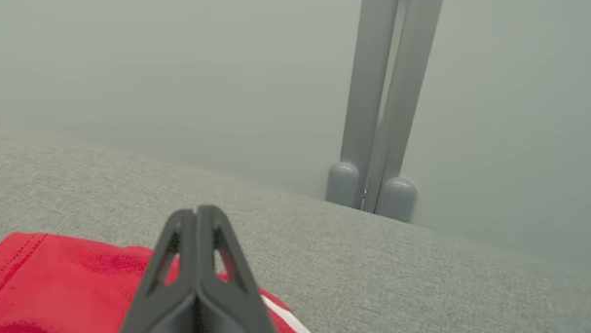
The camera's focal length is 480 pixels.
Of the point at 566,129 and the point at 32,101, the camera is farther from the point at 32,101.
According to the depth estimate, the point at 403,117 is 597 mm from the camera.
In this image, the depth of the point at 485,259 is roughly 328 mm.
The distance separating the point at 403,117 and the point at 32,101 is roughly 639 mm.
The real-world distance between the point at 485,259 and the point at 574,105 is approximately 279 mm.
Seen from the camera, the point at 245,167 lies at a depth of 711 mm.
